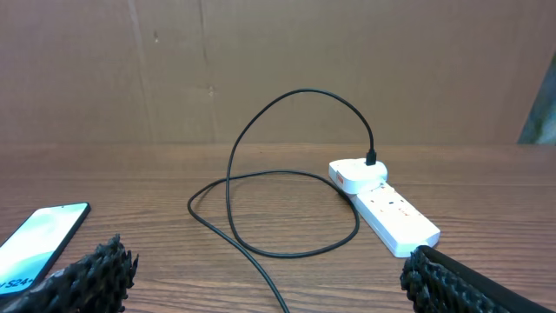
The horizontal offset in the image from the tool tip to the phone is 0.30 metres left.
The gripper's remaining advance to be level with the phone is 0.19 metres.
